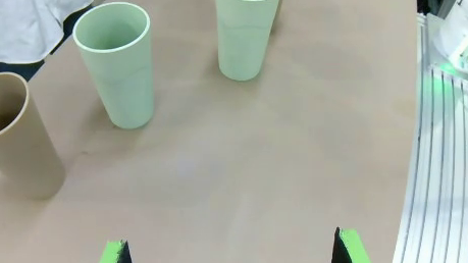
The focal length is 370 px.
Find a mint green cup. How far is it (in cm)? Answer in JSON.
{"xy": [113, 32], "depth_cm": 44.6}
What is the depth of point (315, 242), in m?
0.416
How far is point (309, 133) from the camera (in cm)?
50.6
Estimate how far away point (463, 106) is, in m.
0.709
